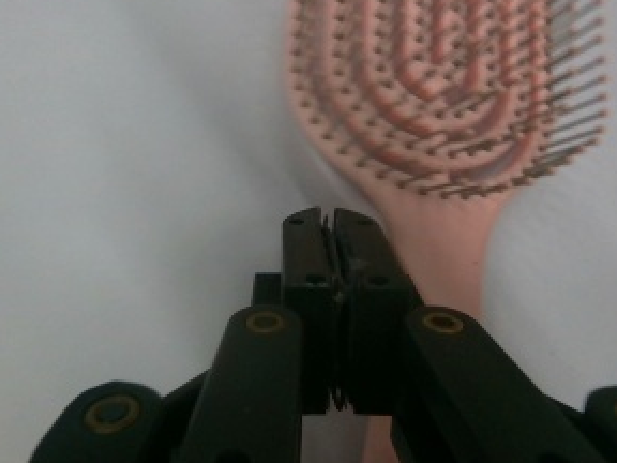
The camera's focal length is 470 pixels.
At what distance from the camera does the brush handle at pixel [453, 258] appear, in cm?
Around 9.4 cm.
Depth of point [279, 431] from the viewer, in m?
Around 0.048 m.
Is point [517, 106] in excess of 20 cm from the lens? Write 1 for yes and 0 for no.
0
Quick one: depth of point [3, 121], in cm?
Around 11.1 cm.
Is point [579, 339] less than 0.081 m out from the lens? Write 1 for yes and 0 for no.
0
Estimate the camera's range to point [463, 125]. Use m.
Around 0.118 m.
